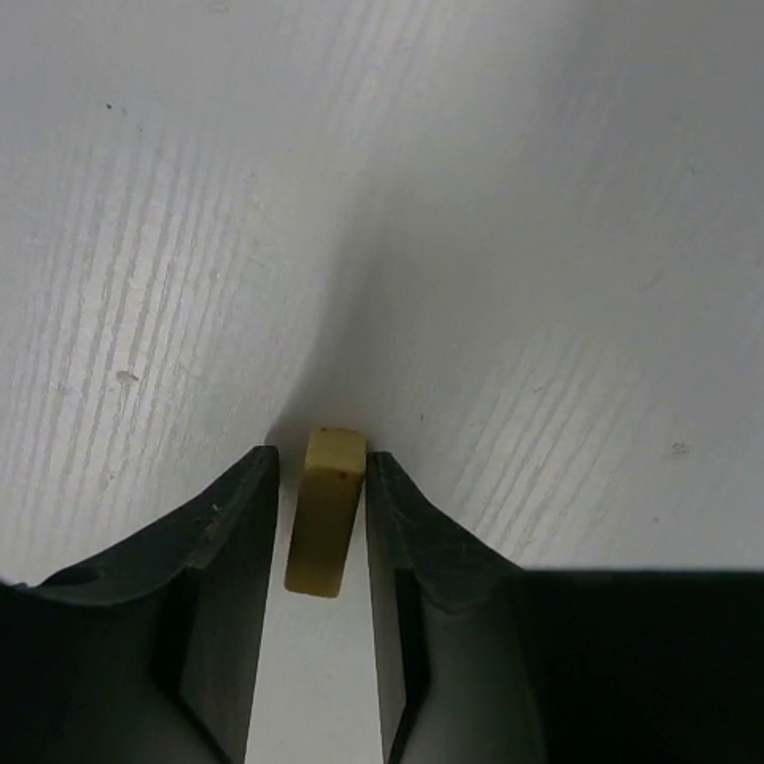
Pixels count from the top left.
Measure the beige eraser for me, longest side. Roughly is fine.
4 cm.
